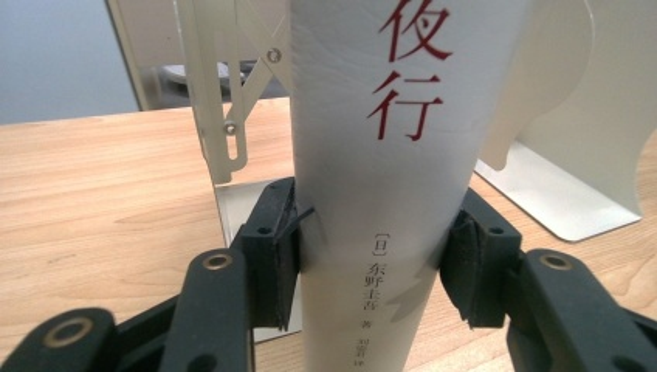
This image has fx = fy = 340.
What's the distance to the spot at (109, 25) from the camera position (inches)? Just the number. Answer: 47.2
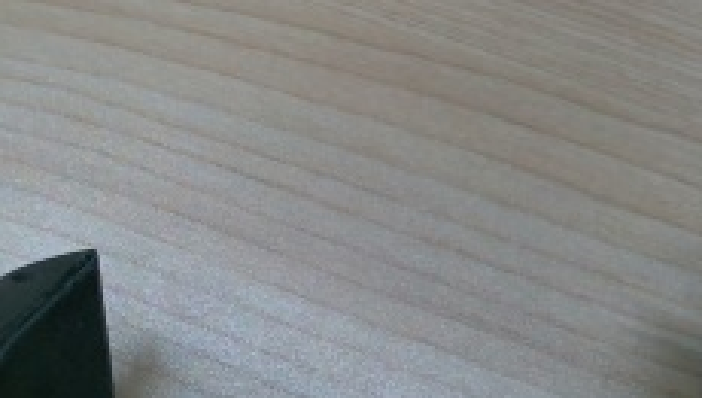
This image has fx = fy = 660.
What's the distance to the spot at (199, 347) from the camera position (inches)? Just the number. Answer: 4.1
